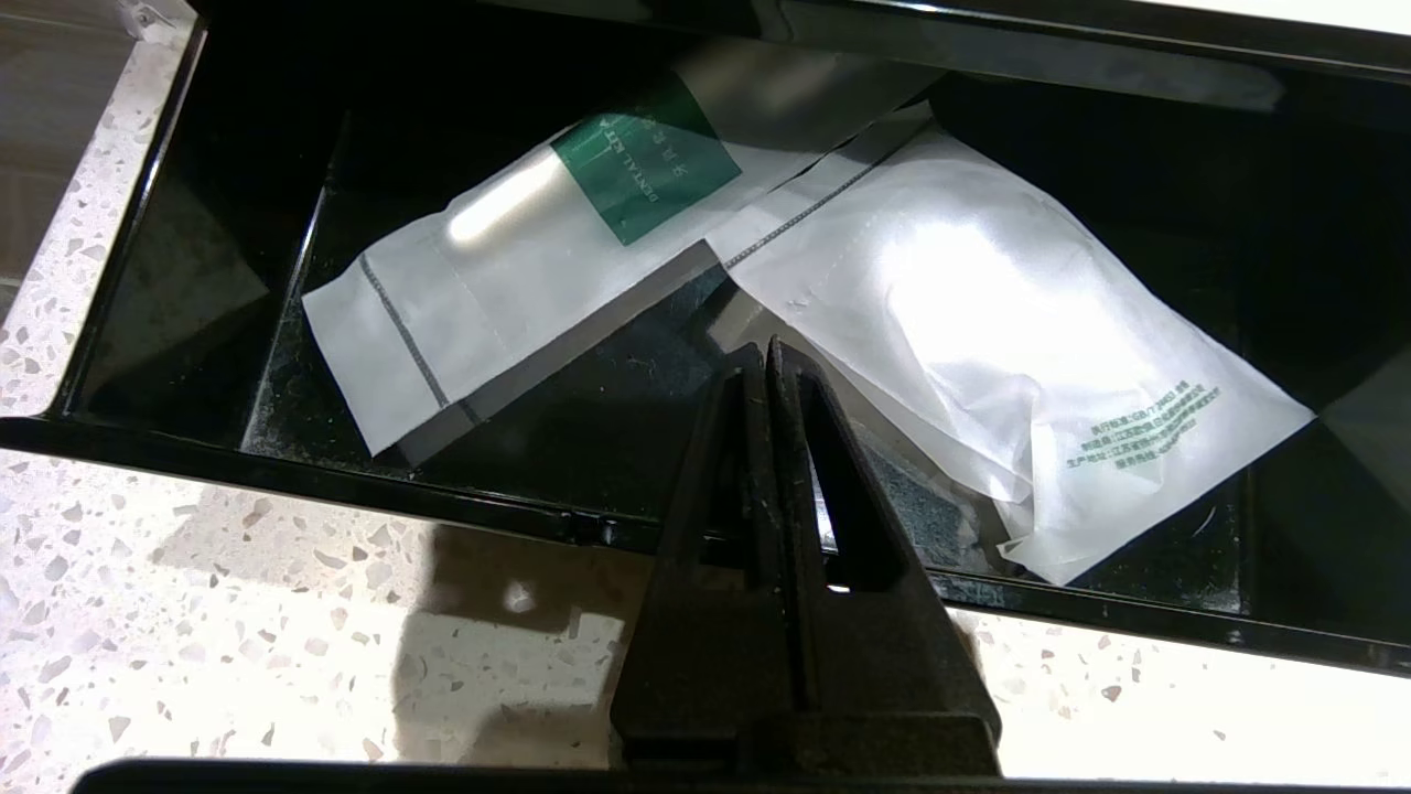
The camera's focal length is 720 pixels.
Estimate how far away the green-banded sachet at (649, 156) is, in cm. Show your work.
Actual size ≈ 2.8 cm
Opposite edges: (587, 197), (706, 119)
Size in the image = √((706 − 587)² + (197 − 119)²) = 142 px
Distance from the camera = focal length × actual size ÷ size in the image = 720 × 2.8 ÷ 142 = 14.2 cm
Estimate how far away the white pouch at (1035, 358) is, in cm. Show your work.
Actual size ≈ 7.9 cm
Opposite edges: (860, 179), (1181, 508)
Size in the image = √((1181 − 860)² + (508 − 179)²) = 460 px
Distance from the camera = focal length × actual size ÷ size in the image = 720 × 7.9 ÷ 460 = 12.4 cm
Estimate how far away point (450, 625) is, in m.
0.140
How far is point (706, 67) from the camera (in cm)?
13.7
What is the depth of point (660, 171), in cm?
13.9
